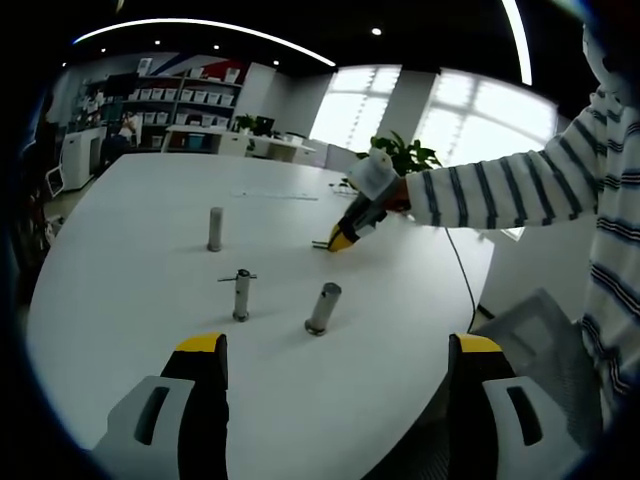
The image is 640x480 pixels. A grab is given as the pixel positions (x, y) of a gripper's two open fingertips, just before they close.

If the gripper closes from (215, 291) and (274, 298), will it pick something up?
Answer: Yes

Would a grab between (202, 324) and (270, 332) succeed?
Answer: No

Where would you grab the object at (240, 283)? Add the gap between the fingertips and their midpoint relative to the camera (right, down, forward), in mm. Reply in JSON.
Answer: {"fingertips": [[234, 282], [253, 308]], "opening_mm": 40, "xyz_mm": [-92, 50, 196]}

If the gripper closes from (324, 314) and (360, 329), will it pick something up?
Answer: No

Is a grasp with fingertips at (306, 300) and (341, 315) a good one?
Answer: Yes

